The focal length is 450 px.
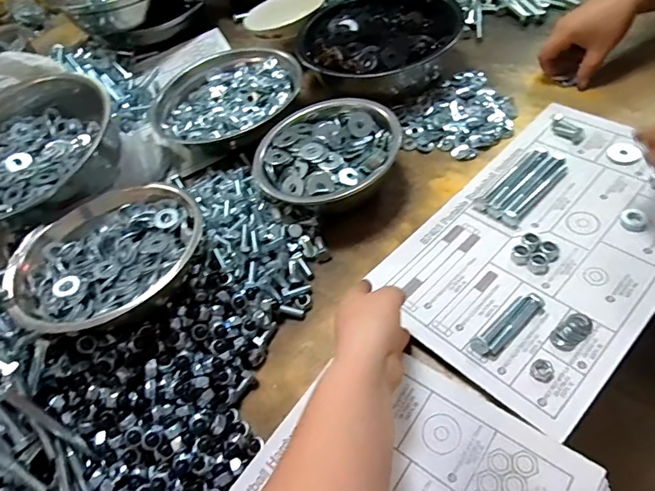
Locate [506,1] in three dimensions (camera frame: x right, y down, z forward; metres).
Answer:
(0.304, -0.413, 0.758)

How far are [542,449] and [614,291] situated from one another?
17.2cm

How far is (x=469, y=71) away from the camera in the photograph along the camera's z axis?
674mm

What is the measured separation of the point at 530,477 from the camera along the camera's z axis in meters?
0.331

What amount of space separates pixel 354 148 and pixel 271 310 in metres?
0.216

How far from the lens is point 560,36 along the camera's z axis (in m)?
0.589

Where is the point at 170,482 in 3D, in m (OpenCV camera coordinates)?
(-0.131, 0.198, 0.381)

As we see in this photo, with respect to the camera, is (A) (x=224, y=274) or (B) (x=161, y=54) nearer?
(A) (x=224, y=274)

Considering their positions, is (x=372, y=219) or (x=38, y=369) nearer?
(x=38, y=369)

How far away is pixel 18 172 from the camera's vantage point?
1.762 ft

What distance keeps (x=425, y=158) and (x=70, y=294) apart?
426mm

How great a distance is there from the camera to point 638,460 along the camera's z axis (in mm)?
901

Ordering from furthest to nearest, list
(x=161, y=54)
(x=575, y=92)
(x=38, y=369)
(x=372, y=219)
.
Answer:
1. (x=161, y=54)
2. (x=575, y=92)
3. (x=372, y=219)
4. (x=38, y=369)

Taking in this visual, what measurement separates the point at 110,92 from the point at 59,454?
1.976ft

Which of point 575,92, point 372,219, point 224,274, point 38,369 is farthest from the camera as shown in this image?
point 575,92

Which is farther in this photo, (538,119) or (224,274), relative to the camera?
(538,119)

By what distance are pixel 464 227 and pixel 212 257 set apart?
278mm

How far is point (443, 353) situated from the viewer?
0.403 meters

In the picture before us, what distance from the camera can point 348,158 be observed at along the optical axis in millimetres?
531

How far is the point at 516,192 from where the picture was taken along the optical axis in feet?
1.645

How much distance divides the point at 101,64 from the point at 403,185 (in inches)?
24.01

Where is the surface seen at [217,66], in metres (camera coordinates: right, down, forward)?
(-0.177, -0.288, 0.730)

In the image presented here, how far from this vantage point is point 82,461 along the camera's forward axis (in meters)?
0.400
